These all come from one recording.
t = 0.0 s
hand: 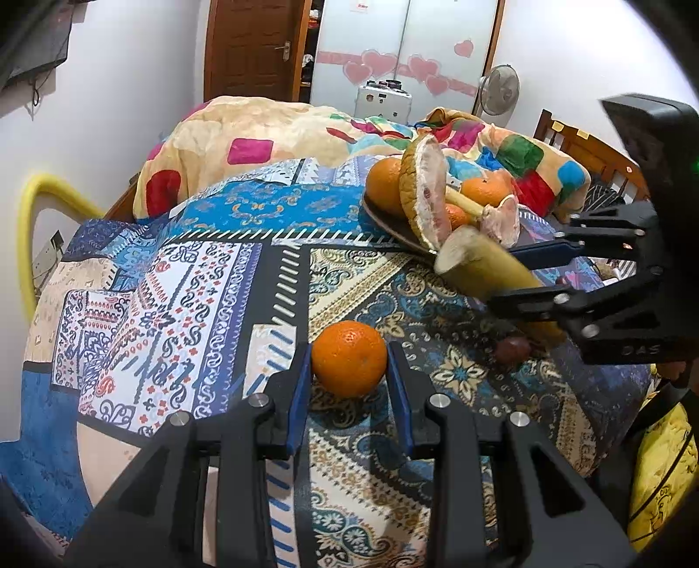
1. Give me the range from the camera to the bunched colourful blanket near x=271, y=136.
Maybe 51.2 cm.
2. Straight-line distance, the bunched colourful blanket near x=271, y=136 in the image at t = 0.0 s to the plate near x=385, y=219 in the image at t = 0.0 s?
About 43.3 cm.
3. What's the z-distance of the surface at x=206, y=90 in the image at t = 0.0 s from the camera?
About 178.9 cm from the camera.
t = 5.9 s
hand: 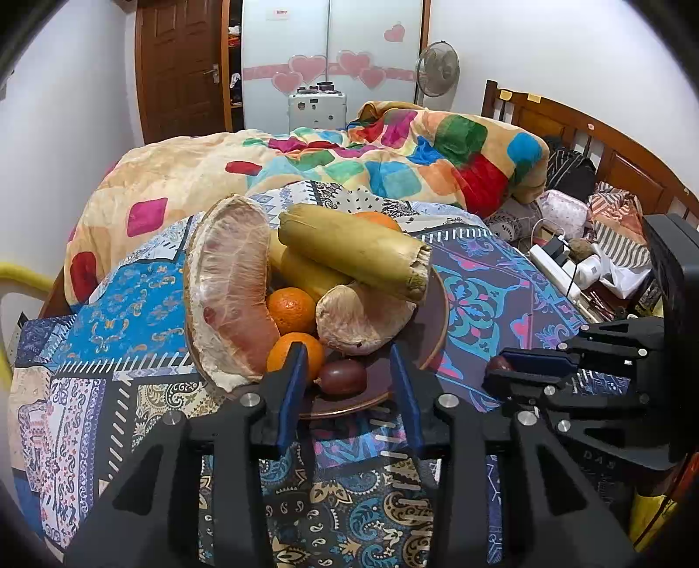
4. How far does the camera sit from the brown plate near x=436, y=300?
It's 18.8 cm away.
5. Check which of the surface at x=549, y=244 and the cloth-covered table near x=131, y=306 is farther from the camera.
That's the surface at x=549, y=244.
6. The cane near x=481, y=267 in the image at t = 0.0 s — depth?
Depth: 13.7 cm.
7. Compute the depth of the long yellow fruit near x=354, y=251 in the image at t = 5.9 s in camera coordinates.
The depth is 14.9 cm.
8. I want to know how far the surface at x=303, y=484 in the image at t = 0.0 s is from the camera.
The surface at x=303, y=484 in the image at t = 0.0 s sits about 8.8 cm away.
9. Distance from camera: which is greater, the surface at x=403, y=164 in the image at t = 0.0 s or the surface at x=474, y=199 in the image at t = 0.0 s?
The surface at x=474, y=199 in the image at t = 0.0 s is farther.
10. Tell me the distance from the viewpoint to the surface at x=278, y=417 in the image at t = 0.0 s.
It's roughly 7.1 cm from the lens.
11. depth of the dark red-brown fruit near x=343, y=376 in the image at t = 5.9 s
Its depth is about 13.3 cm.
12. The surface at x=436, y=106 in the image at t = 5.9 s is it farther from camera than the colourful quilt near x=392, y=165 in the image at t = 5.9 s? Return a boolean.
True
